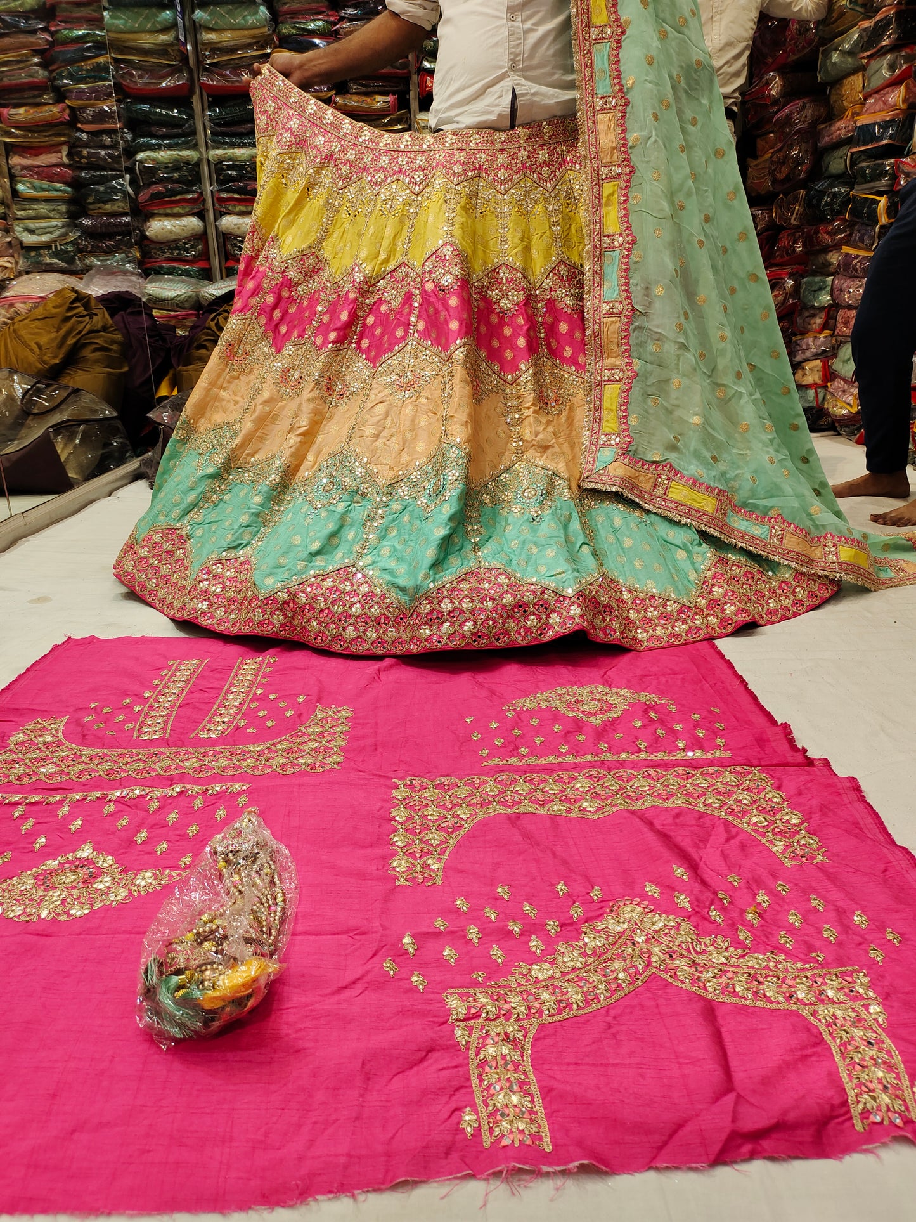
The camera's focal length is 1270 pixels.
**Question:** What depth would a depth sensor at the camera report for the stack of folded fabric located at [168, 188] (m)? A rough figure will do.
**Answer:** 4.0 m

**Question:** How long is the plastic bag of tassels please (m)? A rough figure will do.
**Answer:** 0.2 m

**Question:** Test: the plastic bag of tassels width greater than 0.07 m?
**Answer:** yes

